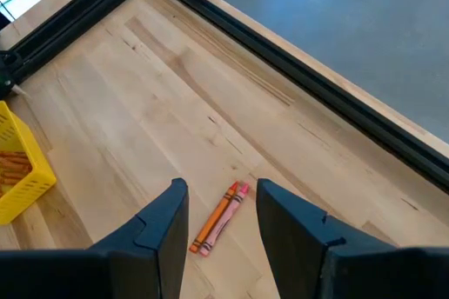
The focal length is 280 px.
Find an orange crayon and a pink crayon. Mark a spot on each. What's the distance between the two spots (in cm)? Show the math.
Orange crayon: pixel (223, 204), depth ≈ 31.6 cm
Pink crayon: pixel (209, 242), depth ≈ 30.6 cm
Offset in the image plane ≈ 4.3 cm
Depth offset = 31.6 - 30.6 = 1.0 cm
Total distance = √(offset in the image plane² + depth offset²) = √(4.3² + 1.0²) = 4.4 cm
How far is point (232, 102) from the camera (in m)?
0.37
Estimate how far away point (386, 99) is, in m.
1.21
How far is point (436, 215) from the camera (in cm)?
26.4
